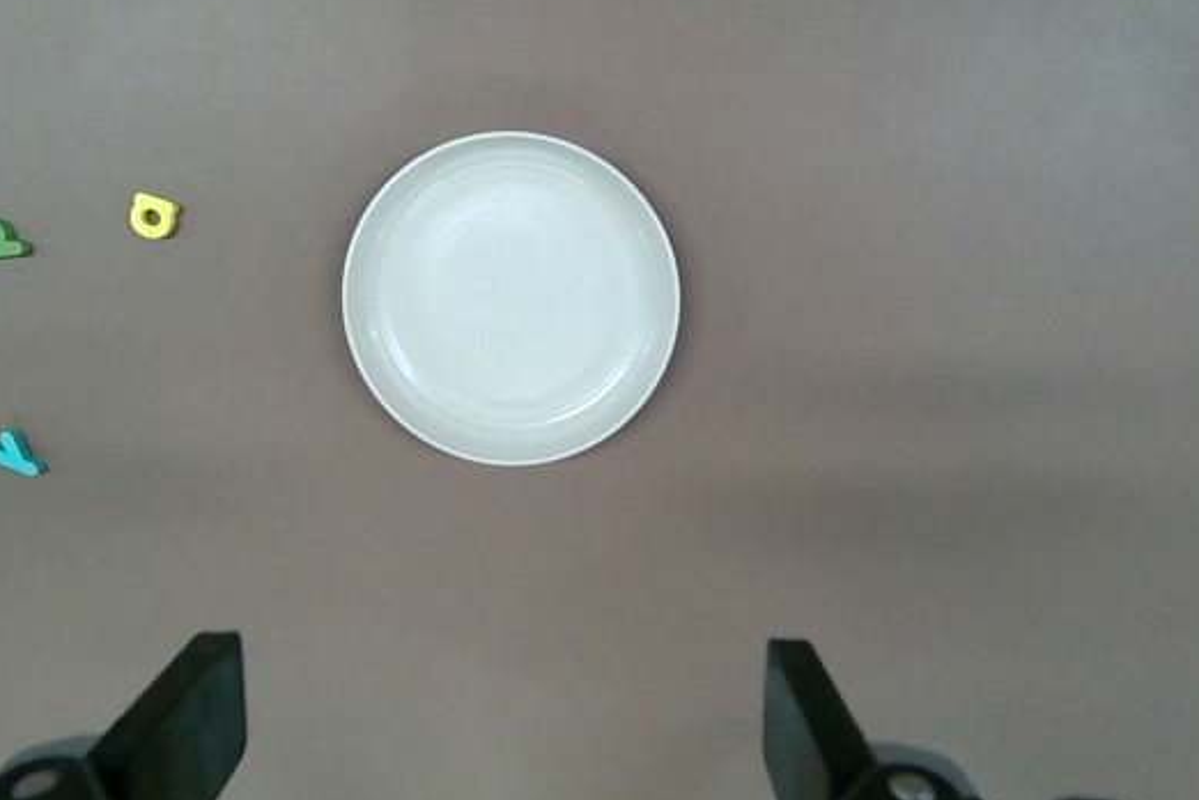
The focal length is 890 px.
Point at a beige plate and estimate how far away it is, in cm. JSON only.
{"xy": [511, 297], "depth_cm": 54.3}
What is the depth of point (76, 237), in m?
0.542
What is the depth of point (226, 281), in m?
0.546
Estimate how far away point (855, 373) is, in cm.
55.4
